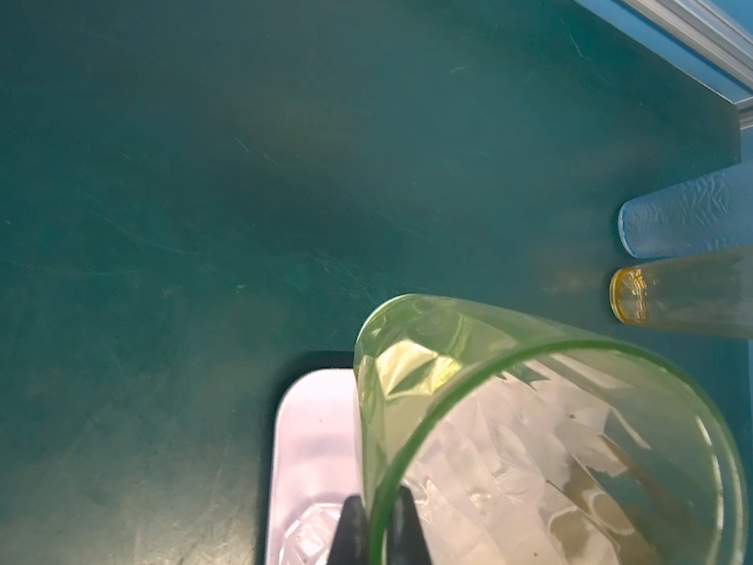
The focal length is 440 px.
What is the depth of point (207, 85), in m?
0.296
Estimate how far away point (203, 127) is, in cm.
29.4
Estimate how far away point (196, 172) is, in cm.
28.9
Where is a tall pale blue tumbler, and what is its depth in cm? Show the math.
Location: (738, 206)
Edges: (706, 175), (714, 250)
Size in the image = sqrt((714 - 706)^2 + (250 - 175)^2) = 75 px
Physical size ≈ 6.9 cm
Distance = focal length * physical size / size in the image = 440 * 6.9 / 75 = 40.5 cm
